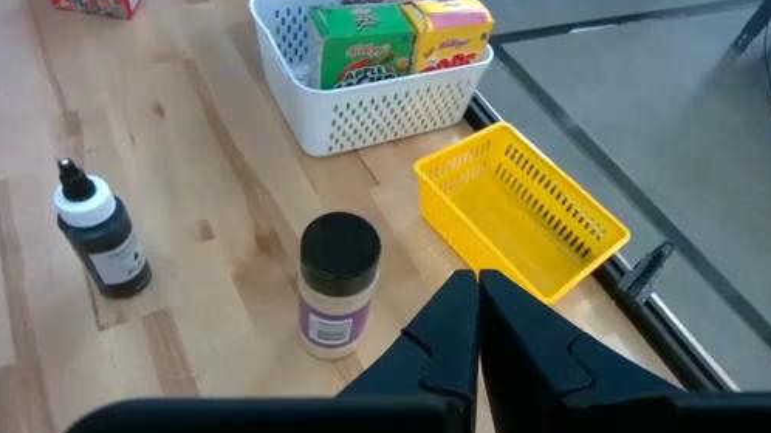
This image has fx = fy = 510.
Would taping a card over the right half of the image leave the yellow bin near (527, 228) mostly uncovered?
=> no
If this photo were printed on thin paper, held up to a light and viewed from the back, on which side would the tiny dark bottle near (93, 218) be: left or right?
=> right
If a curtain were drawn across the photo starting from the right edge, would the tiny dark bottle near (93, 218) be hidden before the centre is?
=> no
